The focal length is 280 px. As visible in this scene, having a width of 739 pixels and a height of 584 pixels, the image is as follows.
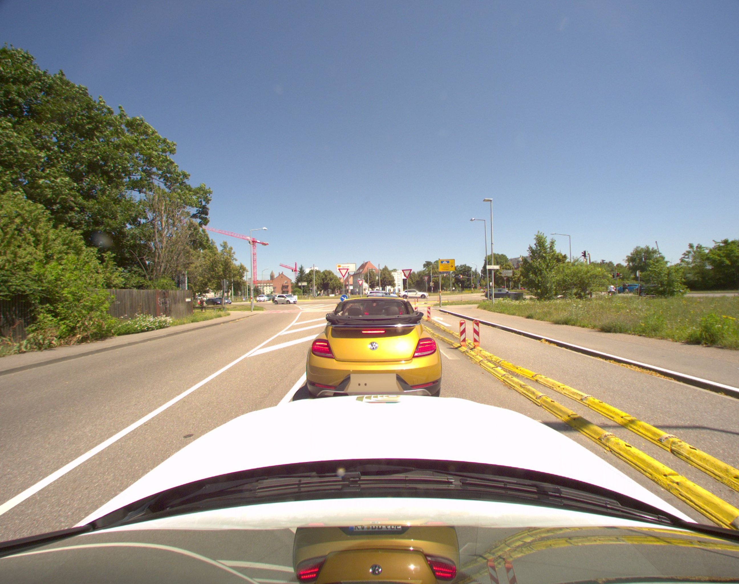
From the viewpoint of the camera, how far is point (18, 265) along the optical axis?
33.7 ft

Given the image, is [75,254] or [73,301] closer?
[73,301]

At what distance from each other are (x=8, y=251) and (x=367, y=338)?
1483 centimetres

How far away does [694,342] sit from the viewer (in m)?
6.45

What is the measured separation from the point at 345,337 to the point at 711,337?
850 cm

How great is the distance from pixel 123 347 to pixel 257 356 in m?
6.35

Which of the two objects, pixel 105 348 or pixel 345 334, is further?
pixel 105 348

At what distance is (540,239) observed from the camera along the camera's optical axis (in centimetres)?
2329

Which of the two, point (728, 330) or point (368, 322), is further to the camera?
point (728, 330)

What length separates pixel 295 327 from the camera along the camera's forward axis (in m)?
12.9

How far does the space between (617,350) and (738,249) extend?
61898 millimetres

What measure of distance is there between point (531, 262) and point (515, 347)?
66.4 ft

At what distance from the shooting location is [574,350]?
22.7 ft

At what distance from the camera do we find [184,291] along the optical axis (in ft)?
57.9

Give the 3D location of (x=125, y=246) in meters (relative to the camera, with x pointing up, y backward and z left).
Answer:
(2.62, -16.81, 15.17)

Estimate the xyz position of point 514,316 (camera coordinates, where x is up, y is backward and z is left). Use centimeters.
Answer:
(-130, -1372, -692)

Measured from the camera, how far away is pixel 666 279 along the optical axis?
2331 cm

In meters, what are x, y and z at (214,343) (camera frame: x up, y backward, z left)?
(-1.78, -9.37, 5.42)

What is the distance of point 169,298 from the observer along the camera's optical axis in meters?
16.2

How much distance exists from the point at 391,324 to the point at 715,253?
67704mm

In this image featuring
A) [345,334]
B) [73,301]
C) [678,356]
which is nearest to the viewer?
[345,334]

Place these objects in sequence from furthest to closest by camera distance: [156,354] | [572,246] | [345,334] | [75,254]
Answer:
[572,246]
[75,254]
[156,354]
[345,334]

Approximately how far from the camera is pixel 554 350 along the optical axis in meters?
6.97
